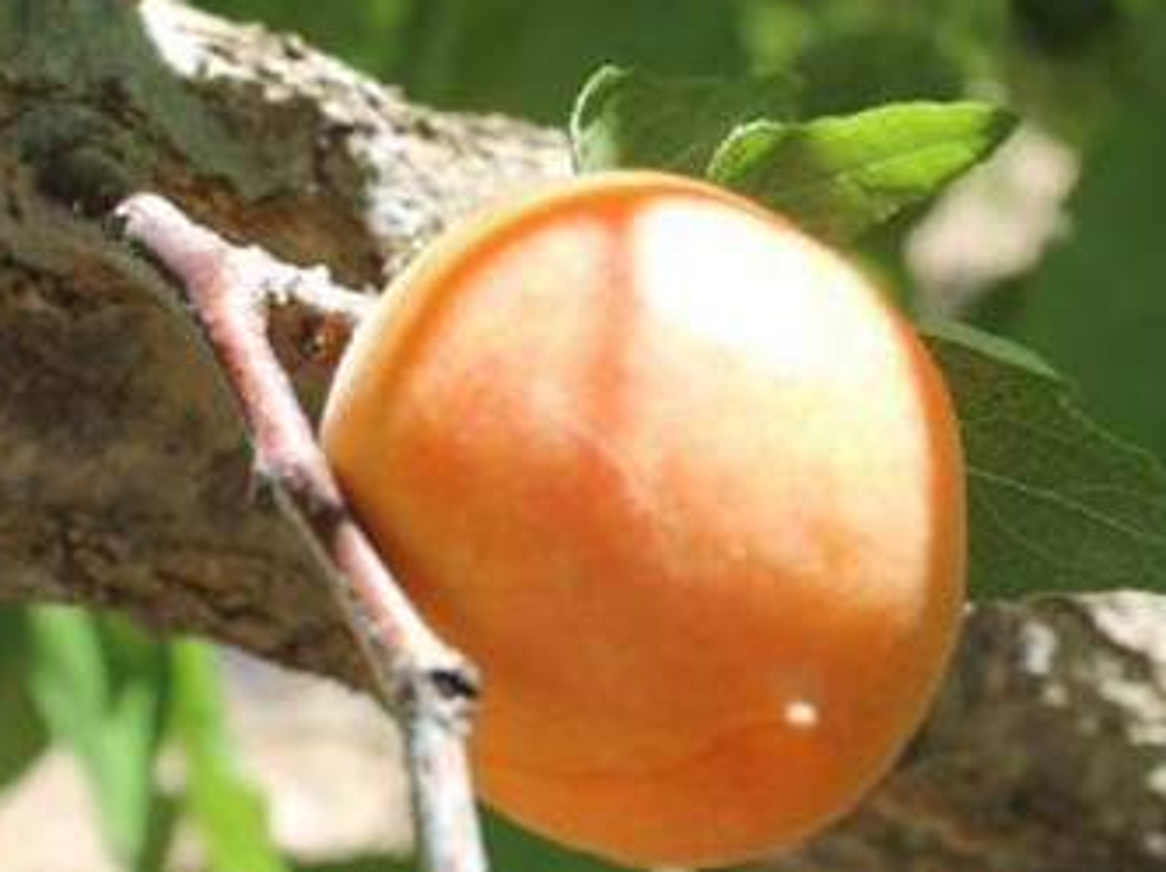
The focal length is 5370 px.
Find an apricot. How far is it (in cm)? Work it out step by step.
Pixel: (660, 509)
Endpoints: (519, 201), (814, 824)
Span in the image = sqrt((814 - 519)^2 + (824 - 201)^2) = 689 px
Physical span ≈ 4.8 cm
Distance = focal length * physical span / span in the image = 5370 * 4.8 / 689 = 37.4 cm
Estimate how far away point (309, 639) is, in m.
0.507
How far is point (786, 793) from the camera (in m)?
0.373
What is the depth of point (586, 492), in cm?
36.6
